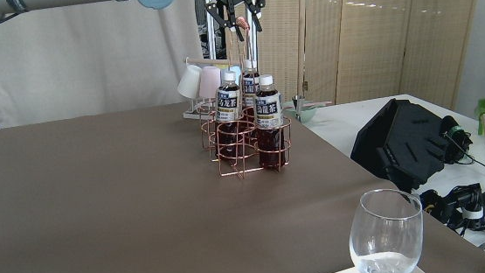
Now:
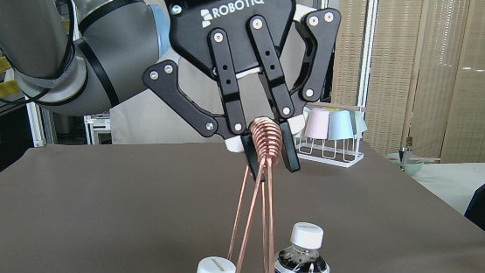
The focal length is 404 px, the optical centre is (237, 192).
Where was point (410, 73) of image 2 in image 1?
[297, 17]
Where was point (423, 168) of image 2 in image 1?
[317, 112]
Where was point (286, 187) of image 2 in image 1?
[186, 153]
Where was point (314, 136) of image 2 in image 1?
[208, 95]
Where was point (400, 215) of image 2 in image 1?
[294, 166]
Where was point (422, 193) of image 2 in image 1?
[314, 141]
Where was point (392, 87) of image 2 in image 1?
[283, 34]
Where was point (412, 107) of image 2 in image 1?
[303, 51]
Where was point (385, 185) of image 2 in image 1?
hidden
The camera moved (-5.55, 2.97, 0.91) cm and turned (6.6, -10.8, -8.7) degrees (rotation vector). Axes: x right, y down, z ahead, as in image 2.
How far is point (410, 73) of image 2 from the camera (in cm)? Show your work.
In image 1: (297, 17)
Lens distortion: small
Without the rotation = (297, 17) rotated by (-6.6, 10.8, 8.7) degrees = (397, 79)
Disparity in x = 397 - 410 = -13 px
Pixels from centre = 397 - 237 = 160 px
Depth = (focal length * move right - pixels from centre * move ahead) / disparity = (404 * (-5.55) - 160 * 0.91) / (-13) = (-2242.2 - 145.6) / (-13) = -2387.8 / (-13) = 183.7 cm
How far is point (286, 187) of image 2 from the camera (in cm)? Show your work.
In image 1: (186, 153)
Lens distortion: small
Without the rotation = (186, 153) rotated by (-6.6, 10.8, 8.7) degrees = (265, 198)
Disparity in x = 265 - 286 = -21 px
Pixels from centre = 265 - 237 = 28 px
Depth = (focal length * move right - pixels from centre * move ahead) / disparity = (404 * (-5.55) - 28 * 0.91) / (-21) = (-2242.2 - 25.48) / (-21) = -2267.68 / (-21) = 108.0 cm
